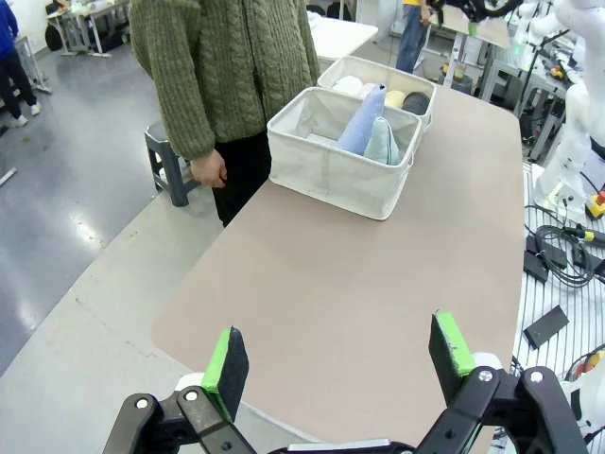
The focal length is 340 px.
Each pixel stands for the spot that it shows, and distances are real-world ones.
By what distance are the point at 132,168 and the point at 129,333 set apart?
1.196 meters

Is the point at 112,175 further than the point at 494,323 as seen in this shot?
Yes

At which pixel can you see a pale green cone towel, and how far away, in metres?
(383,144), 0.586 metres

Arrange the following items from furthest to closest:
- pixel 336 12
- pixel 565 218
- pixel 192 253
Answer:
pixel 336 12 → pixel 192 253 → pixel 565 218

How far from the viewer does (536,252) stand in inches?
31.97

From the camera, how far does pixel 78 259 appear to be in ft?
5.361

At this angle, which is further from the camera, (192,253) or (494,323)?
(192,253)

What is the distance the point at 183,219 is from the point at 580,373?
6.160 ft

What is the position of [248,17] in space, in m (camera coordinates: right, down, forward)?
(-0.119, -0.477, 0.657)

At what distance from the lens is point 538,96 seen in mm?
2218

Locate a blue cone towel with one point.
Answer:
[364,122]

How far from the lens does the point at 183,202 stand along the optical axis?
6.253ft

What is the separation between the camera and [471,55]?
2740mm

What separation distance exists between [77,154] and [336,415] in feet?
8.676

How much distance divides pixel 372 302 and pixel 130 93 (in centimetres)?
315.4

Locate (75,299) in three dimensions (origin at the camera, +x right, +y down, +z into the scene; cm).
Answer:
(-116.6, 35.1, 147.7)

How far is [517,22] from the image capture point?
83.39 inches

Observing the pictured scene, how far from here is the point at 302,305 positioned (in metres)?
0.569

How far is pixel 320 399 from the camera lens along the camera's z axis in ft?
1.540
